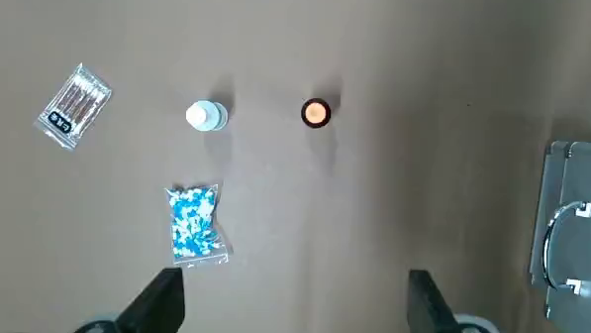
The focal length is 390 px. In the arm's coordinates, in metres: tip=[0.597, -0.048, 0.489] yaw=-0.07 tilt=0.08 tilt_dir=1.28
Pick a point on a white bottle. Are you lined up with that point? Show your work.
White bottle: at (205, 115)
Where the gripper would land: (313, 166)
Error right in the picture ≈ -0.153 m
Error up in the picture ≈ 0.082 m
Picture right, in the arm's axes = (cos(yaw), sin(yaw)) = (cos(-0.07), sin(-0.07)) = (0.998, -0.070)
Picture up, in the arm's axes = (-sin(yaw), cos(yaw)) = (0.070, 0.998)
Move = error right * picture right + error up * picture up = -0.153 * (0.998, -0.070) + 0.082 * (0.070, 0.998) = (-0.147, 0.093) m
New position = tip + move = (0.597, -0.048) + (-0.147, 0.093) = (0.450, 0.045) m
Distance to move = sqrt((-0.147)^2 + 0.093^2) = 0.174 m
Lined up (within 0.02 m)? 0.174 >= 0.02, so no
